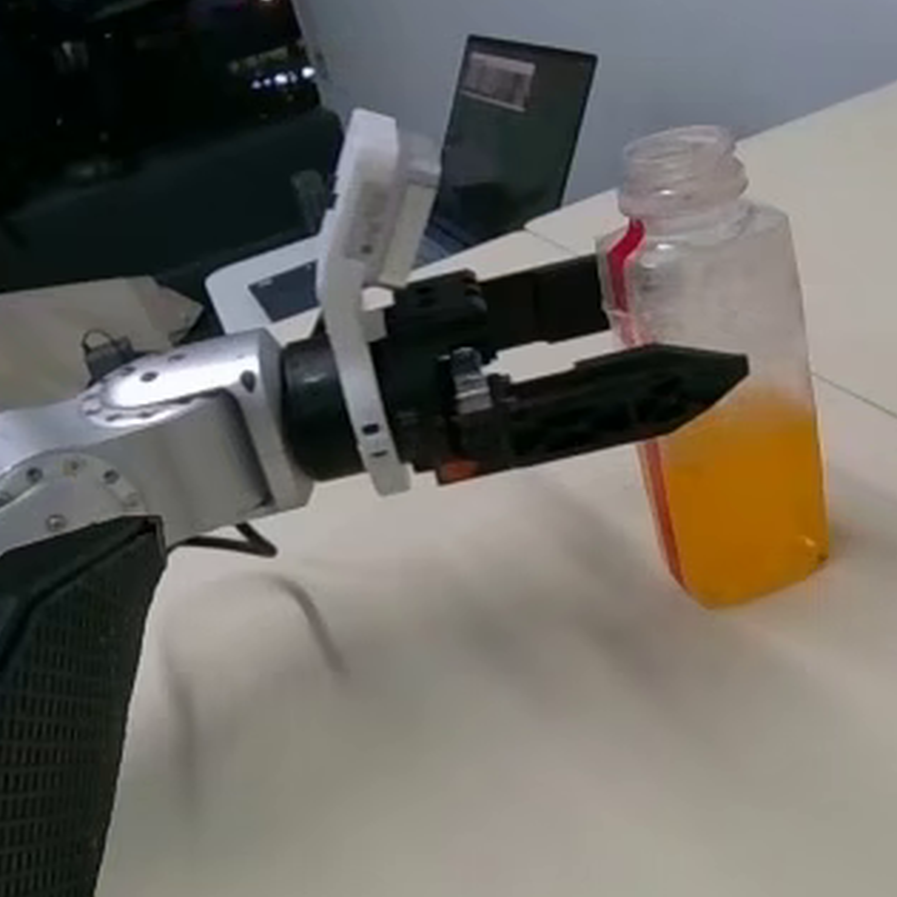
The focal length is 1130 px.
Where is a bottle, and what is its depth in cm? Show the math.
Pixel: (699, 271)
Opposite edges: (677, 133), (749, 597)
Size in the image = √((749 − 677)² + (597 − 133)²) = 470 px
Real size ≈ 15.5 cm
Depth = focal length × real size / size in the image = 1130 × 15.5 / 470 = 37.3 cm
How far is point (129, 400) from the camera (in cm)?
34.2
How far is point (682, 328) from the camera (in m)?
0.35
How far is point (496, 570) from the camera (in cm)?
43.6
